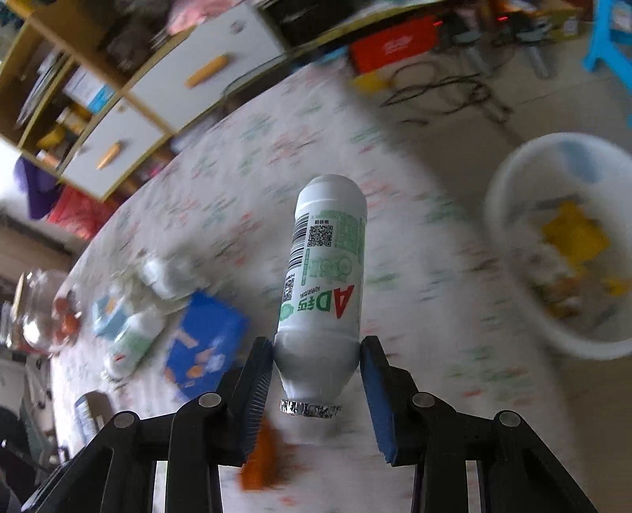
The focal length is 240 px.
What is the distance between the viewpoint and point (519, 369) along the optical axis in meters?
0.126

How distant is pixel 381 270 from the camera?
18.5 cm

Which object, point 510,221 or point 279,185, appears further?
point 279,185

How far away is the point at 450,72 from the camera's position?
23.23 inches

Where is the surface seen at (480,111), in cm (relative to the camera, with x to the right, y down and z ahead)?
(40.0, -37.1, 52.1)

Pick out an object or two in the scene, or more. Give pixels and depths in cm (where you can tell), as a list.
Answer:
- white bin [565, 245]
- white AD bottle [324, 272]: 11.4 cm

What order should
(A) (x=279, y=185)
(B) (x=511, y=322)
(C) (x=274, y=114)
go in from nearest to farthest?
(B) (x=511, y=322), (A) (x=279, y=185), (C) (x=274, y=114)

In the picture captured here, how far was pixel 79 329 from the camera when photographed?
1.225 ft

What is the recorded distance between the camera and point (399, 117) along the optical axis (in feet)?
2.003

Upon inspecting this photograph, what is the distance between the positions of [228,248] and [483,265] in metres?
0.213

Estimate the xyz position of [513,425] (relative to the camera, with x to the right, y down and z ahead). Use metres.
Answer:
(0.057, 0.046, 0.056)

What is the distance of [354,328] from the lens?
111mm

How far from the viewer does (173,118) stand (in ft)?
2.071

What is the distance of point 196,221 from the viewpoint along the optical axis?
289 mm

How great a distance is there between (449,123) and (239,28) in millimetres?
542

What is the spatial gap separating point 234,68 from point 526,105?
0.744m

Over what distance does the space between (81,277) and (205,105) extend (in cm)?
53.0

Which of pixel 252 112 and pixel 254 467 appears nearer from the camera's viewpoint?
pixel 254 467
